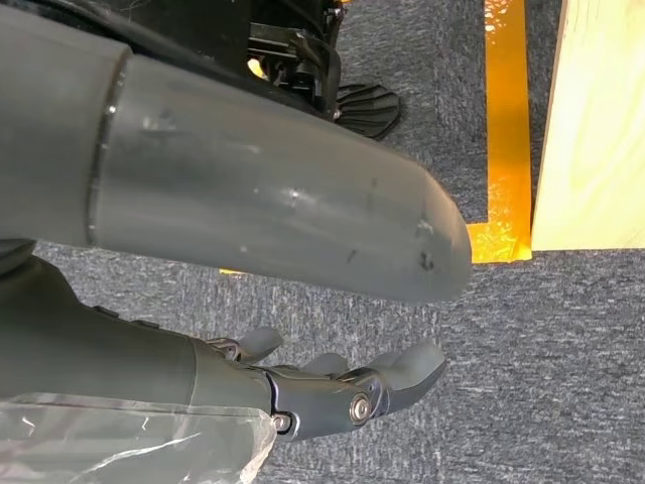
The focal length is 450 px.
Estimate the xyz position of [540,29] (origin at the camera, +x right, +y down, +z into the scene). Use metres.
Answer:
(0.333, -0.324, 0.678)

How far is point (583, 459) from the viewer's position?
1.784ft

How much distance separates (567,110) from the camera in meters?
0.268

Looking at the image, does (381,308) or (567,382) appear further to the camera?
(381,308)

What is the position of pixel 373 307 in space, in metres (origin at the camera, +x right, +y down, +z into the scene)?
(0.079, 0.100, 0.697)

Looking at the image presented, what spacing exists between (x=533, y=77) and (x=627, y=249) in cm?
28.5

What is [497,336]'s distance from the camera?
2.015 feet

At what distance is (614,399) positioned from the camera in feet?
1.784

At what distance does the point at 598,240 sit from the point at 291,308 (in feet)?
1.490

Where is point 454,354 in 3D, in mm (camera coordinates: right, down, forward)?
(186, 159, 633)

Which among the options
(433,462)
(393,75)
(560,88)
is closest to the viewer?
(560,88)

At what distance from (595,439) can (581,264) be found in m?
0.216

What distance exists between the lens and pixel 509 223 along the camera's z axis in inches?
25.10

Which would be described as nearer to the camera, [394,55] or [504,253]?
[504,253]

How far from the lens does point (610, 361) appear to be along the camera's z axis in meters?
0.553

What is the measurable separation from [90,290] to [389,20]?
0.794 meters

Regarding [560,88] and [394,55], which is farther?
[394,55]

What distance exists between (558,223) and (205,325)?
58.9 cm

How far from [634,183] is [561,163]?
7.5cm

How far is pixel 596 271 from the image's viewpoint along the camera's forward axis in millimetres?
579

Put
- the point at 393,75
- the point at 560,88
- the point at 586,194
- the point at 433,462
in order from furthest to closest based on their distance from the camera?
the point at 393,75 → the point at 433,462 → the point at 586,194 → the point at 560,88

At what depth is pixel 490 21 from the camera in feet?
2.346

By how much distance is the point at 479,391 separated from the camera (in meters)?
0.610
